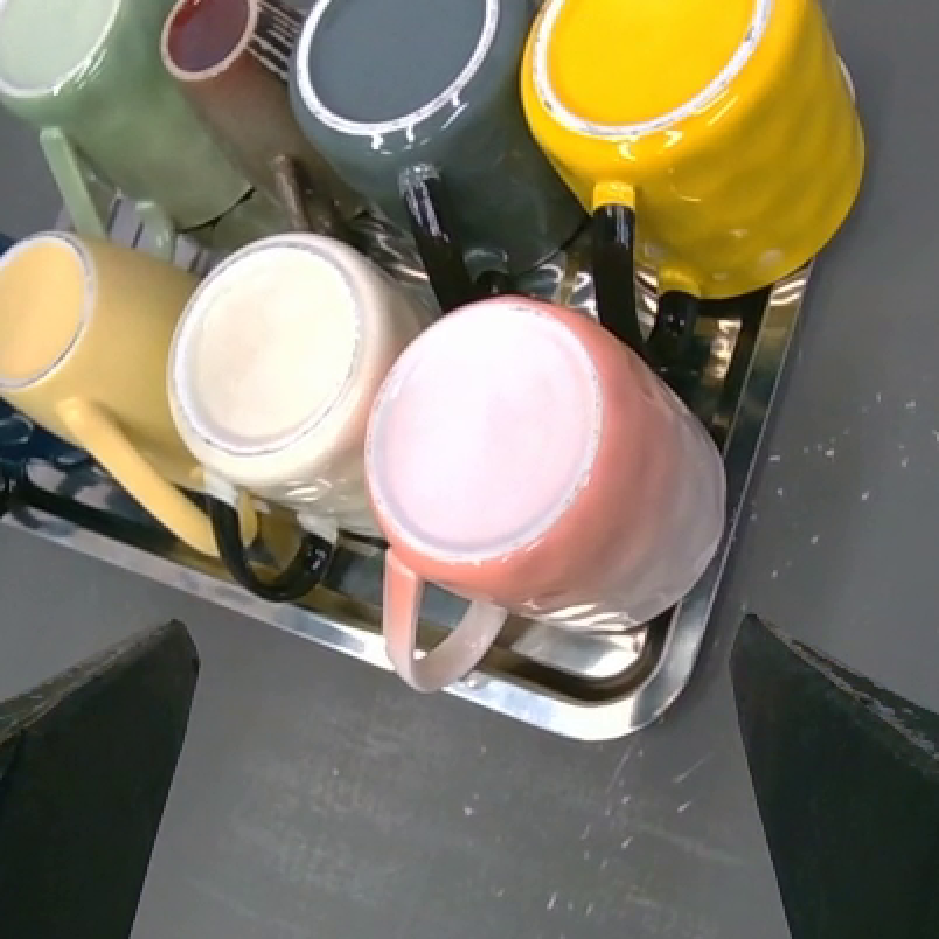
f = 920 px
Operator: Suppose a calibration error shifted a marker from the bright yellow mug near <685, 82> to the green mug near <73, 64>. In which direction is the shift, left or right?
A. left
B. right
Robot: A
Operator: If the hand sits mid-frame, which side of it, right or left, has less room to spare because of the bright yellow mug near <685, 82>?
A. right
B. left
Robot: A
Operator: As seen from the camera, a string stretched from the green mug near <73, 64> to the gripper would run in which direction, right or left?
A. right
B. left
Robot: A
